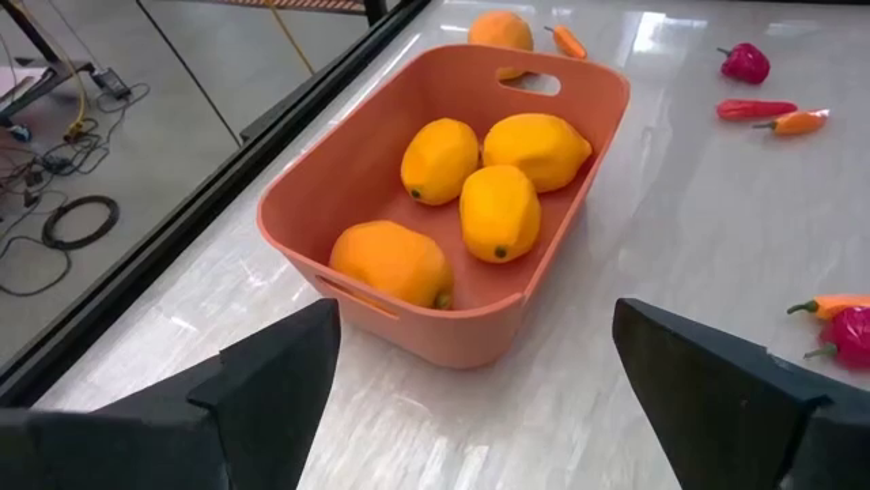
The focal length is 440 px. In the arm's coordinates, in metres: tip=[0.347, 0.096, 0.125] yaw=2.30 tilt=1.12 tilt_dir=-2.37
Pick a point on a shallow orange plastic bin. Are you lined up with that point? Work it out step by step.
Shallow orange plastic bin: at (340, 189)
Where the gripper would land if lowered vertically: (490, 482)
Error right in the picture ~ -0.077 m
Error up in the picture ~ 0.154 m
Picture right, in the arm's axes = (cos(yaw), sin(yaw)) = (cos(2.30), sin(2.30)) = (-0.666, 0.746)
Picture up, in the arm's axes = (-sin(yaw), cos(yaw)) = (-0.746, -0.666)
Move = error right * picture right + error up * picture up = -0.077 * (-0.666, 0.746) + 0.154 * (-0.746, -0.666) = (-0.064, -0.160) m
Goal = tip + move = (0.347, 0.096) + (-0.064, -0.160) = (0.283, -0.064) m
Length of the move = sqrt((-0.064)**2 + (-0.160)**2) = 0.172 m
Lined up (within 0.02 m)? 0.172 >= 0.02, so no
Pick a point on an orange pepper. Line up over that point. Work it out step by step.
Orange pepper: at (825, 305)
Where the gripper would land if lowered vertically: (490, 482)
Error right in the picture ~ 0.179 m
Error up in the picture ~ 0.071 m
Picture right, in the arm's axes = (cos(yaw), sin(yaw)) = (cos(2.30), sin(2.30)) = (-0.666, 0.746)
Picture up, in the arm's axes = (-sin(yaw), cos(yaw)) = (-0.746, -0.666)
Move = error right * picture right + error up * picture up = 0.179 * (-0.666, 0.746) + 0.071 * (-0.746, -0.666) = (-0.172, 0.086) m
Goal = tip + move = (0.347, 0.096) + (-0.172, 0.086) = (0.175, 0.182) m
Length of the move = sqrt((-0.172)**2 + 0.086**2) = 0.192 m
Already lined up (within 0.02 m)? 0.192 >= 0.02, so no
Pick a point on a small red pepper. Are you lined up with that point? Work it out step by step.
Small red pepper: at (736, 109)
Where the gripper would land if lowered vertically: (490, 482)
Error right in the picture ~ 0.211 m
Error up in the picture ~ 0.247 m
Picture right, in the arm's axes = (cos(yaw), sin(yaw)) = (cos(2.30), sin(2.30)) = (-0.666, 0.746)
Picture up, in the arm's axes = (-sin(yaw), cos(yaw)) = (-0.746, -0.666)
Move = error right * picture right + error up * picture up = 0.211 * (-0.666, 0.746) + 0.247 * (-0.746, -0.666) = (-0.325, -0.007) m
Goal = tip + move = (0.347, 0.096) + (-0.325, -0.007) = (0.022, 0.089) m
Length of the move = sqrt((-0.325)**2 + (-0.007)**2) = 0.325 m
Lined up (within 0.02 m)? 0.325 >= 0.02, so no
